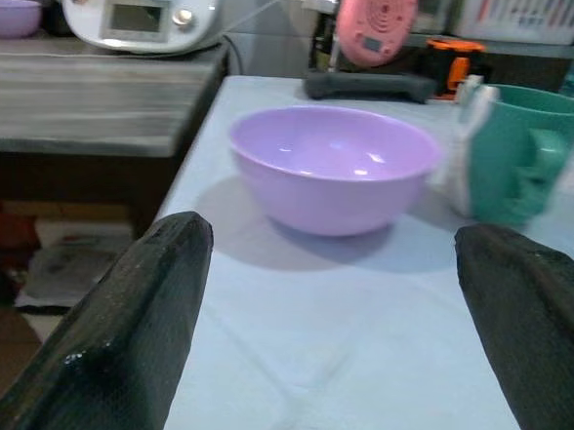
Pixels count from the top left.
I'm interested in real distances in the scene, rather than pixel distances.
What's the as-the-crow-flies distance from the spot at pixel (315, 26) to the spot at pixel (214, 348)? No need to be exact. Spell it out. eight hundred twenty millimetres
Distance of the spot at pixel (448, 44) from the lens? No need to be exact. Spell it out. six hundred seven millimetres
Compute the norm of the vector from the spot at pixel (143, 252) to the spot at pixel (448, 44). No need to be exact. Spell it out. six hundred sixty-one millimetres
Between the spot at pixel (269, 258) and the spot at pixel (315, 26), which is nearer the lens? the spot at pixel (269, 258)
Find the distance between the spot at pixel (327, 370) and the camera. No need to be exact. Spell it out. one hundred eighty-seven millimetres
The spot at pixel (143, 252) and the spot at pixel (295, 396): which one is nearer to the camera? the spot at pixel (143, 252)
